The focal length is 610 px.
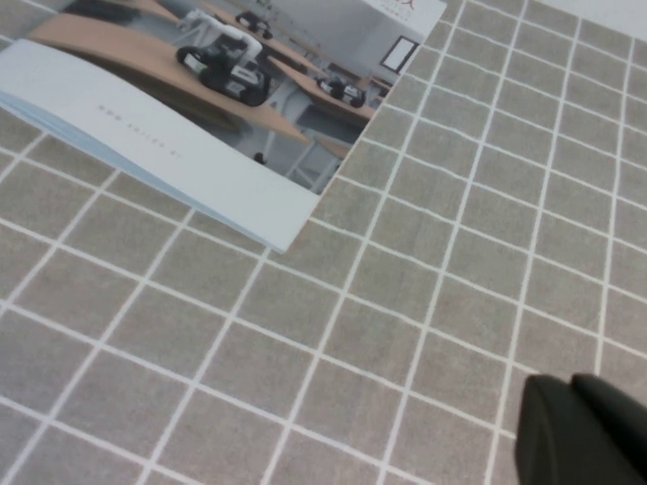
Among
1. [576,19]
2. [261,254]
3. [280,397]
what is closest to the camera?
[280,397]

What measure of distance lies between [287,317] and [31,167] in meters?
0.161

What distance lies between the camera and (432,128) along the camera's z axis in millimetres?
416

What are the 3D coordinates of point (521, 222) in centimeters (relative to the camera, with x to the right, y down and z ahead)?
(12.5, -2.1, 38.6)

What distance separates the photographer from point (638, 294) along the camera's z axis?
37.5cm

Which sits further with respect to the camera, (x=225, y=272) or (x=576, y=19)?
(x=576, y=19)

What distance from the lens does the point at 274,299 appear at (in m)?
0.319

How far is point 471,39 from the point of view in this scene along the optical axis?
0.479 metres

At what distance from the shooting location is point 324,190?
0.367m

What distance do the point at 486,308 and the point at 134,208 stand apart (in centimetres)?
20.2

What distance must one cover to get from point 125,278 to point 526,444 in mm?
238

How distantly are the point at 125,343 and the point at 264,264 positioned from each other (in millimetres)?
82

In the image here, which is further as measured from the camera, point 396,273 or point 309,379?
point 396,273

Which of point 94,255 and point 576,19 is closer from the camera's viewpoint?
point 94,255

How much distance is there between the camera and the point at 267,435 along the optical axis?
0.921 ft

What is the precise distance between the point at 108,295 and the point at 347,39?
0.257 meters

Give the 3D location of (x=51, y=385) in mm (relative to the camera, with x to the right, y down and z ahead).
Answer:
(-119, 57, 273)

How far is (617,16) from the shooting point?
52.5 cm

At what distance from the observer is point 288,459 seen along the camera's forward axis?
0.277 m

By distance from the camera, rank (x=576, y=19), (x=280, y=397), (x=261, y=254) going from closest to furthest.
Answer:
(x=280, y=397) → (x=261, y=254) → (x=576, y=19)

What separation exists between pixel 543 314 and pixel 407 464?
124 millimetres

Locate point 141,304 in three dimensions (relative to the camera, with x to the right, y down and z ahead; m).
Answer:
(-0.089, 0.024, 0.302)

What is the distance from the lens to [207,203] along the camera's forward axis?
34.0cm
